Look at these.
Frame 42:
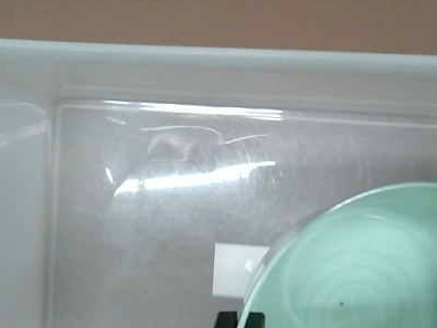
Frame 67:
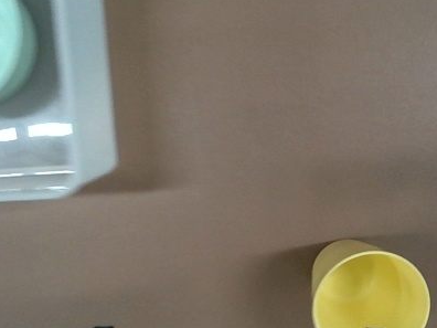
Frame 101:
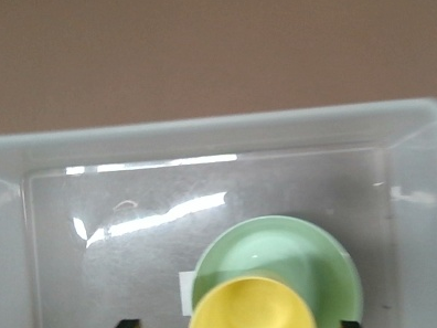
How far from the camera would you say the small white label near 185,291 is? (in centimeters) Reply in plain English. From the lens, the small white label near 185,291 is about 34.5cm away.
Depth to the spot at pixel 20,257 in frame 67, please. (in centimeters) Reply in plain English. The spot at pixel 20,257 in frame 67 appears at a camera distance of 37.1cm.
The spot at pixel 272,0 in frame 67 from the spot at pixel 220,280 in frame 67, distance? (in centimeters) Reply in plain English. The distance of the spot at pixel 272,0 in frame 67 from the spot at pixel 220,280 in frame 67 is about 23.1cm.
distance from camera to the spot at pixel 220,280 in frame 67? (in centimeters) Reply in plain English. The spot at pixel 220,280 in frame 67 has a depth from the camera of 35.7cm.
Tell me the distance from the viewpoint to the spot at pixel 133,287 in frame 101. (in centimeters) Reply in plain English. The distance between the lens and the spot at pixel 133,287 in frame 101 is 35.0cm.
